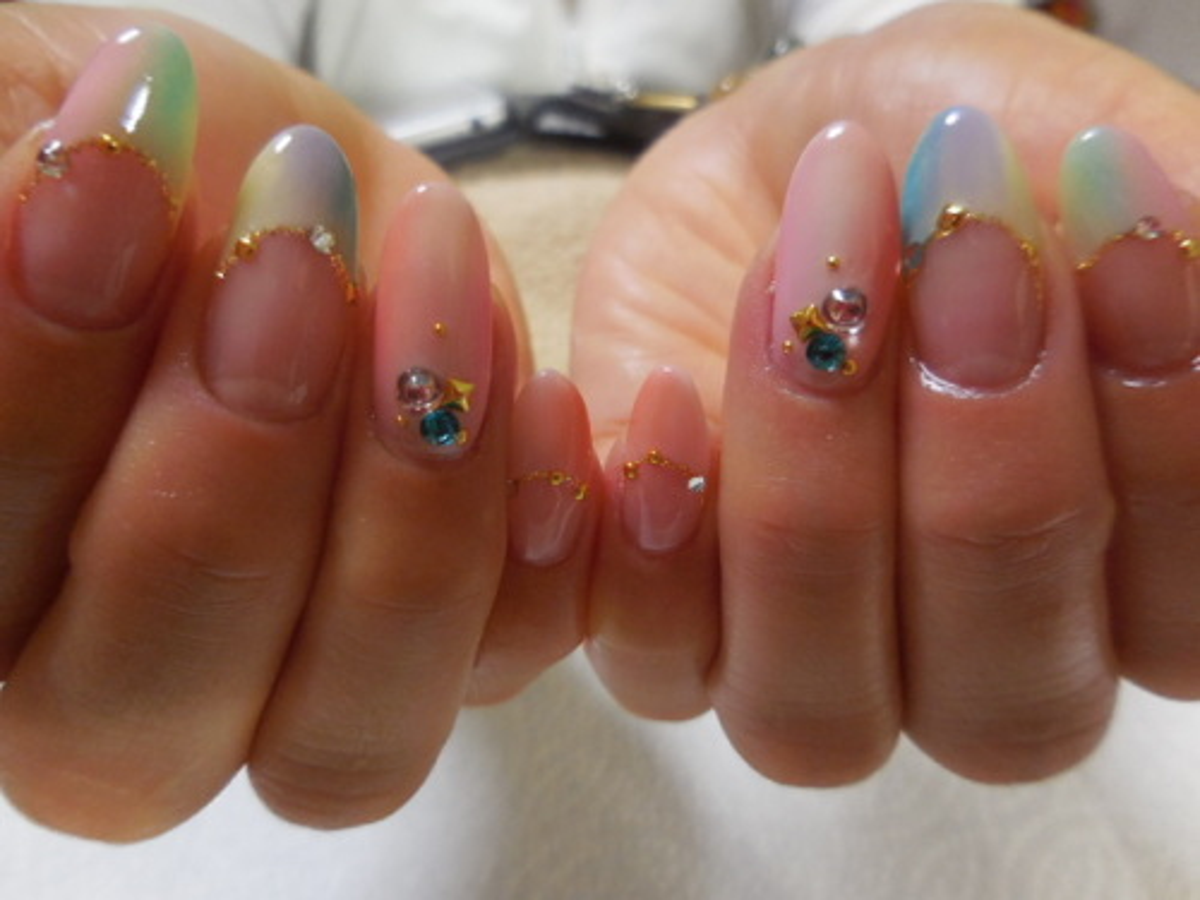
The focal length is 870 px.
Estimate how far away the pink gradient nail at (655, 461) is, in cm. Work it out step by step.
Edges: (692, 383), (634, 544)
True span ≈ 1.8 cm
Span in pixels = √((692 − 634)² + (544 − 383)²) = 171 px
Depth = focal length × true span / span in pixels = 870 × 1.8 / 171 = 9.2 cm
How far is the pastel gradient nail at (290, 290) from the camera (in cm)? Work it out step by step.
Edges: (314, 126), (258, 418)
True span ≈ 2.7 cm
Span in pixels = √((314 − 258)² + (418 − 126)²) = 297 px
Depth = focal length × true span / span in pixels = 870 × 2.7 / 297 = 7.9 cm
